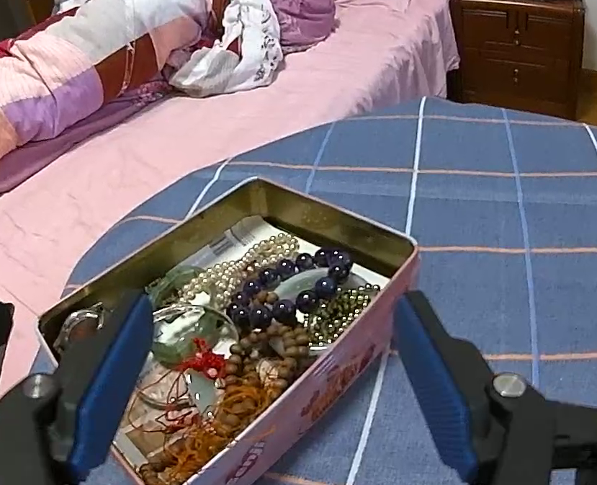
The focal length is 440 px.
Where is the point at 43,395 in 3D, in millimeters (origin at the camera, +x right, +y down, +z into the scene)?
(-48, 31, 71)

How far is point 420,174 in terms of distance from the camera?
0.369 meters

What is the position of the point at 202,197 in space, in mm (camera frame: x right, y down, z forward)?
(-85, -39, 386)

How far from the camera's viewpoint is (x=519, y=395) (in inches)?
3.02

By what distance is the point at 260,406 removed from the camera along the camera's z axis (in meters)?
0.210

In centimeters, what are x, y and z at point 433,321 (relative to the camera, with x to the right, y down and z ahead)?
(3.3, 2.0, 10.3)

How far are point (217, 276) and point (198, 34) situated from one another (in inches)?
36.21

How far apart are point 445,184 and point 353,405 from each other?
0.205m

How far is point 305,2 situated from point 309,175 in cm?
95.6

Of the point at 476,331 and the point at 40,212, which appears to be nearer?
the point at 476,331

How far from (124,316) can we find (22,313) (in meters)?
0.532

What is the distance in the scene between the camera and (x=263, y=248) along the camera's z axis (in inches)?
12.92

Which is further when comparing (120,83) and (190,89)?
(190,89)

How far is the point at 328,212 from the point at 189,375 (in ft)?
0.460

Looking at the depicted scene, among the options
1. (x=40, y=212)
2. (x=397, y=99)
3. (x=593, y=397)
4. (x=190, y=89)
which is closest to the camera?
(x=593, y=397)

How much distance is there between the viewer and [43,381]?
0.243 ft

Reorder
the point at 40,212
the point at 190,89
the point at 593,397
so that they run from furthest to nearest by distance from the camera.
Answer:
1. the point at 190,89
2. the point at 40,212
3. the point at 593,397

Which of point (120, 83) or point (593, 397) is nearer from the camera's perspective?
point (593, 397)

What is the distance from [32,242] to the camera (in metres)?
0.634

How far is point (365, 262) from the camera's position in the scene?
0.998ft

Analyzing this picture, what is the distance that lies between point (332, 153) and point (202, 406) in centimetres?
26.6

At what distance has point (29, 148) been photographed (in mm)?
807

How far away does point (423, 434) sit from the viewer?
212 mm
